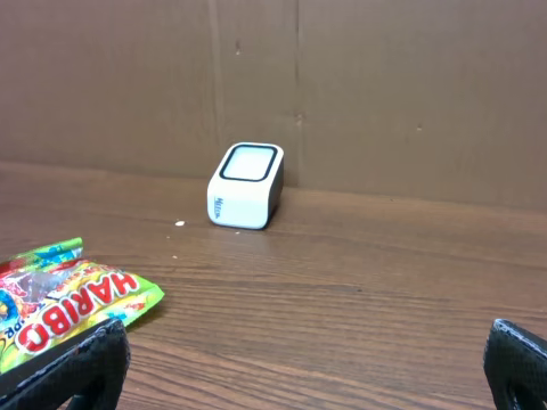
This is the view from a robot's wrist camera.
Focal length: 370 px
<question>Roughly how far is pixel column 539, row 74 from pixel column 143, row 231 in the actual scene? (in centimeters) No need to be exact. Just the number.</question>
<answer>59</answer>
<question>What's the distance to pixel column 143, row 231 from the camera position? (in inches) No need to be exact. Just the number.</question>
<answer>21</answer>
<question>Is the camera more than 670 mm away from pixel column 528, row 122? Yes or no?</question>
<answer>No.</answer>
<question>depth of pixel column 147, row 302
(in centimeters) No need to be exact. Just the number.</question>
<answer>36</answer>
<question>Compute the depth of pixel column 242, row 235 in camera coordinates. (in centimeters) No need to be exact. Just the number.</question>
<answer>51</answer>
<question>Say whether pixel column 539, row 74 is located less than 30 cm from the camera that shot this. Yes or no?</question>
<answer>No.</answer>
